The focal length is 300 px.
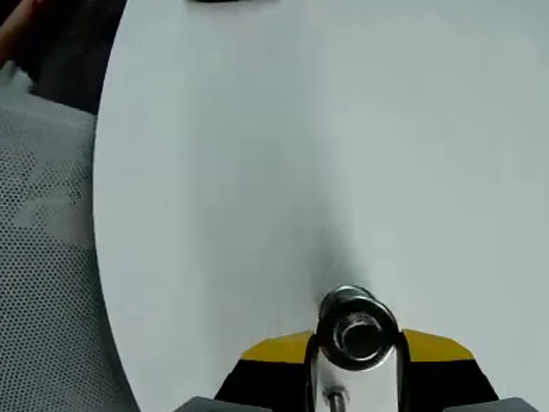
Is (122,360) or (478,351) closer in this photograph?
(478,351)

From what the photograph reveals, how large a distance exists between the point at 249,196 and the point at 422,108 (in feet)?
0.463

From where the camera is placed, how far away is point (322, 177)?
0.632ft

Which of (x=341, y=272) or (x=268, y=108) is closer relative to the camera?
(x=341, y=272)

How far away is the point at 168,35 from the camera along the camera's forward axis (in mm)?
241

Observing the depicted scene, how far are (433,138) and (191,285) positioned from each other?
20.0cm

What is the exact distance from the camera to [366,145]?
192 mm

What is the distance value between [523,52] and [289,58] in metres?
0.236

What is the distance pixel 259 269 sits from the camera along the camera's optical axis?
0.615 feet

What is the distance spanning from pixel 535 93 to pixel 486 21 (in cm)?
9.3

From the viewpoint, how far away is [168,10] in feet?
0.823

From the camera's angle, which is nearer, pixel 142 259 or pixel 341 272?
pixel 341 272

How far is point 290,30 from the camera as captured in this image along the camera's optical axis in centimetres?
22.1

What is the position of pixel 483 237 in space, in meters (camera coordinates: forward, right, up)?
(0.168, 0.144, -0.023)

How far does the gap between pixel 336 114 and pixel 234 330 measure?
6.45 inches

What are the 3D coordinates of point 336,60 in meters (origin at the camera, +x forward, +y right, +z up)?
(0.209, 0.044, 0.114)

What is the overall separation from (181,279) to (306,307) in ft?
0.285

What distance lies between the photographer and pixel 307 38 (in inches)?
8.54

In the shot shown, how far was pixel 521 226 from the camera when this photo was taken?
16.3 cm

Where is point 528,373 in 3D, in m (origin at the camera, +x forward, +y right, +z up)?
(0.139, 0.189, -0.138)

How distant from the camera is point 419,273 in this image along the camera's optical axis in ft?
0.562
